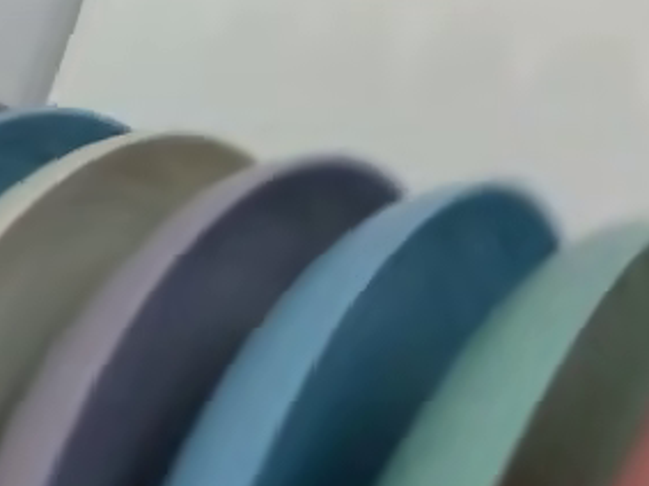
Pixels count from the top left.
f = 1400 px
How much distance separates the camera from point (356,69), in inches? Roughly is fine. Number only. 20
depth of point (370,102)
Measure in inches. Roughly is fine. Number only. 20
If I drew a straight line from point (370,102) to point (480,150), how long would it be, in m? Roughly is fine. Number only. 0.05
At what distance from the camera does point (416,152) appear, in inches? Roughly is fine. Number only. 19
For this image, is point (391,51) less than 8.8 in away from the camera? No
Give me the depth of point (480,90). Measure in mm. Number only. 481
